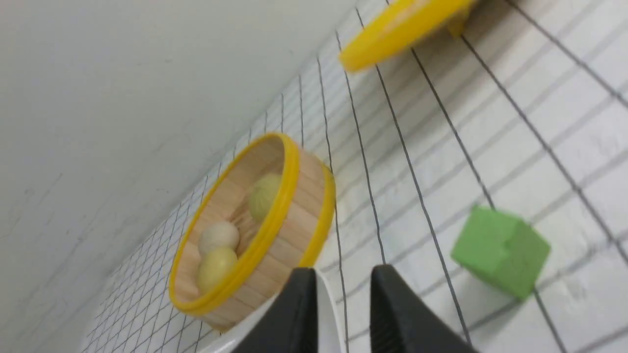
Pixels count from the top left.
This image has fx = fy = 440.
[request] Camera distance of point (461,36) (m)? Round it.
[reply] Approximately 0.44 m.
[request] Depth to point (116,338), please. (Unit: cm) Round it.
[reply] About 79 cm from the camera.
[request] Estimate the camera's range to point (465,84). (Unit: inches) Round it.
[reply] Around 16 in.
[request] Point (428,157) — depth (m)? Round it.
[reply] About 0.39 m from the camera.
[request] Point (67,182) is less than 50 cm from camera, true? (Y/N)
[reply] N
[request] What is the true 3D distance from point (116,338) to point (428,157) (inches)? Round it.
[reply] 26 in
